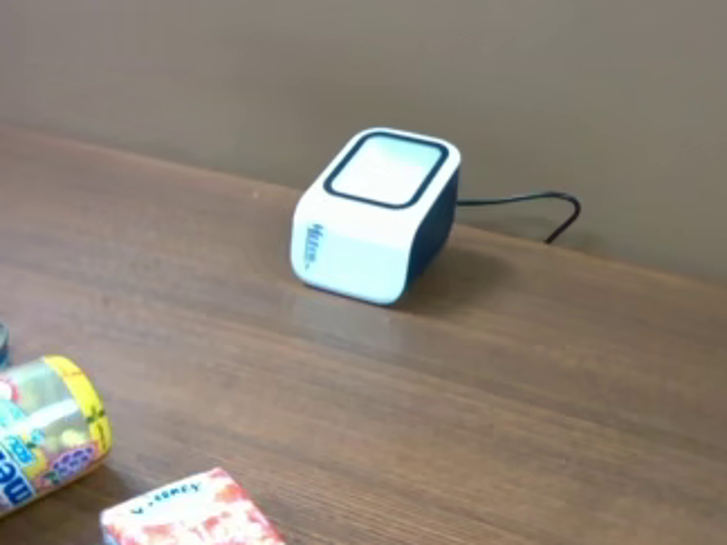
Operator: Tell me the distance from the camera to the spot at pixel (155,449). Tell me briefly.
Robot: Approximately 376 mm.
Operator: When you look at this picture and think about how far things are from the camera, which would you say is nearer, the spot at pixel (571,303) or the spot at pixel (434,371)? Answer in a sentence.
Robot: The spot at pixel (434,371) is nearer.
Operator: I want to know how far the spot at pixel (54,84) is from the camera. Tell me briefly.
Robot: Around 809 mm.
